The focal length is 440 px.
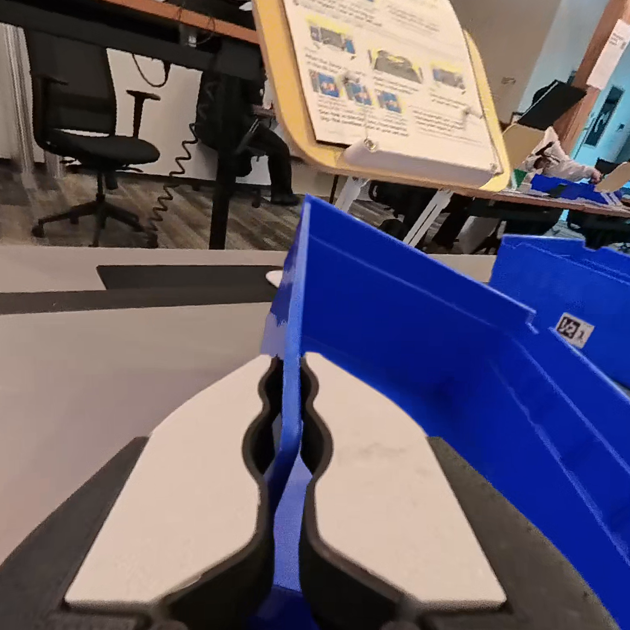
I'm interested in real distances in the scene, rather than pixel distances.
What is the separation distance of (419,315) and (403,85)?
307 mm

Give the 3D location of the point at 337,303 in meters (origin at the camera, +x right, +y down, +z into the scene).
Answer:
(0.017, -0.006, 0.373)

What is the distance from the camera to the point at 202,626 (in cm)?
5.9

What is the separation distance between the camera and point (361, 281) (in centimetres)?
36.9

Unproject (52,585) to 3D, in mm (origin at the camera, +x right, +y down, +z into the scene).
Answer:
(-38, 39, 56)

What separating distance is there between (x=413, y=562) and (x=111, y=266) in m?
0.54

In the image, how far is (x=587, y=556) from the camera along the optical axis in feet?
0.72

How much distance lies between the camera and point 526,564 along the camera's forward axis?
0.06 meters

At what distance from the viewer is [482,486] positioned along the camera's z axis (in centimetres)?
7.9

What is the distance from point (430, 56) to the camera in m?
0.60

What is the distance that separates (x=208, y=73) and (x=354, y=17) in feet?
13.26

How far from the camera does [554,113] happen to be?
2.81 meters

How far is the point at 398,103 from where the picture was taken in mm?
540

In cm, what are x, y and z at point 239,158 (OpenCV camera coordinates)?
(-73.6, -141.8, 448.8)

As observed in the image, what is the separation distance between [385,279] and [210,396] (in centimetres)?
28.2

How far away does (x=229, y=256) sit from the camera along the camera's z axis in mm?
654
